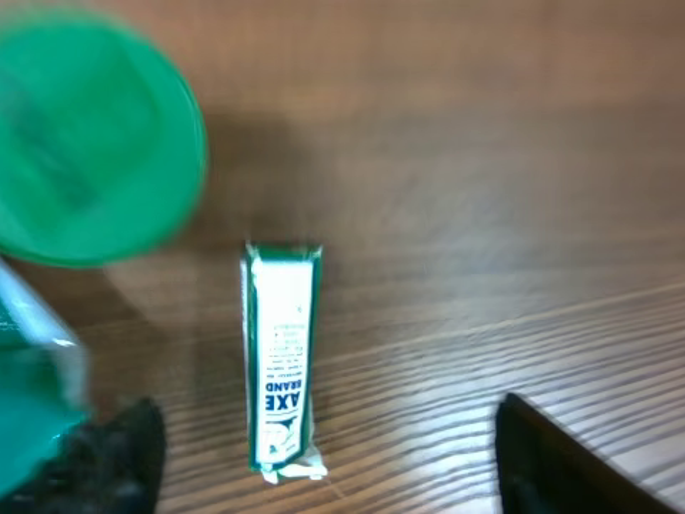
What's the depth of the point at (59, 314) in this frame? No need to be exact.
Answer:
19 centimeters
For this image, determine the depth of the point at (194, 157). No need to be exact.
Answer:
13 centimeters
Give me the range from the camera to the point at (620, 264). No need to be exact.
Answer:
29 centimeters
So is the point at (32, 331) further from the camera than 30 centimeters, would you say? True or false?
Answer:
False
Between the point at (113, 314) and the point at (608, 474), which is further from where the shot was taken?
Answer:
The point at (113, 314)
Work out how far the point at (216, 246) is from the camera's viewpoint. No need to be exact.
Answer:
21 centimeters
